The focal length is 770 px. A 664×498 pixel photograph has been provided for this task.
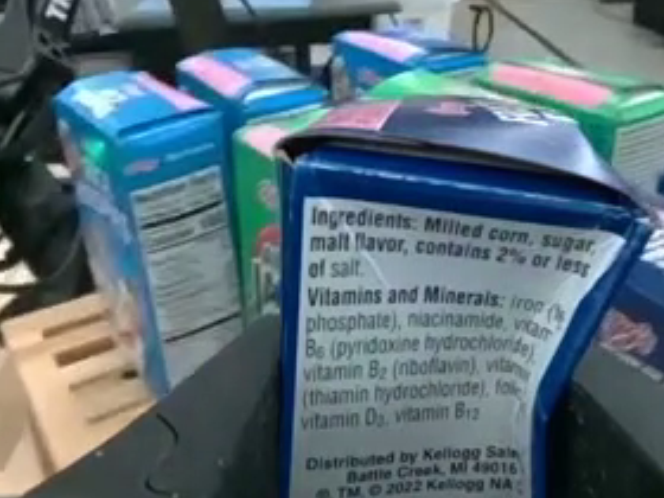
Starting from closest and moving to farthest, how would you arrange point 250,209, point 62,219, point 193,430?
point 193,430 → point 250,209 → point 62,219

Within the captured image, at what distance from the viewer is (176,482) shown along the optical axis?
62 mm

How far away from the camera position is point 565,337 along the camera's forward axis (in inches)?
3.35

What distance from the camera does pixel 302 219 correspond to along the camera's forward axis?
0.081 meters

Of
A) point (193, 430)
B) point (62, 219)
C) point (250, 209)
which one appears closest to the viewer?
point (193, 430)

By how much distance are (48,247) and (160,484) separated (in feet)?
1.782

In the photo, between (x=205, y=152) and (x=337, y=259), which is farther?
(x=205, y=152)

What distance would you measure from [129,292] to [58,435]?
63 mm

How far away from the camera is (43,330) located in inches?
14.63

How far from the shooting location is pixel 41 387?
0.331 metres

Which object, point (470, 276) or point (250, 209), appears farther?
point (250, 209)

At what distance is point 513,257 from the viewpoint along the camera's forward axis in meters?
0.083

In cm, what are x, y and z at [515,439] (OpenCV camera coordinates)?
(2.0, 2.1, 8.7)

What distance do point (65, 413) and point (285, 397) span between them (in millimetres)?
257

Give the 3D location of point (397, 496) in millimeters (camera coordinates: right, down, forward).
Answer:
(7, 28, 89)

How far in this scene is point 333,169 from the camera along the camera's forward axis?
0.080m

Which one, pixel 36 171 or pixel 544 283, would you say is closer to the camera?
pixel 544 283

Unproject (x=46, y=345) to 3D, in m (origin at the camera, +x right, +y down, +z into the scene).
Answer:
(-0.136, 0.045, 0.361)

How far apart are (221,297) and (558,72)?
0.536ft

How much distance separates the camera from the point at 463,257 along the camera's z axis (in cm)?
8.2

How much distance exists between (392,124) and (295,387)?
32 millimetres

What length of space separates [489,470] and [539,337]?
0.016 metres

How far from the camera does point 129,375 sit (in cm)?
34.5
